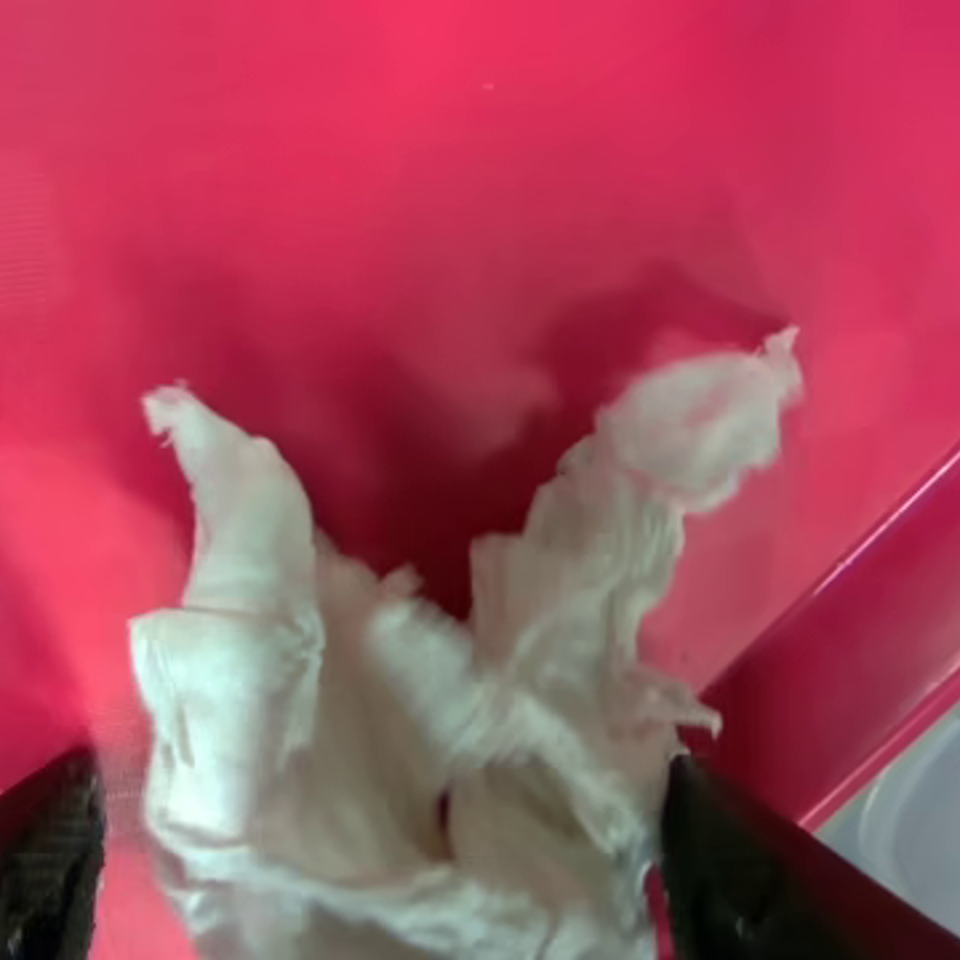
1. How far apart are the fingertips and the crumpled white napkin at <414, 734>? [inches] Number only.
0.6
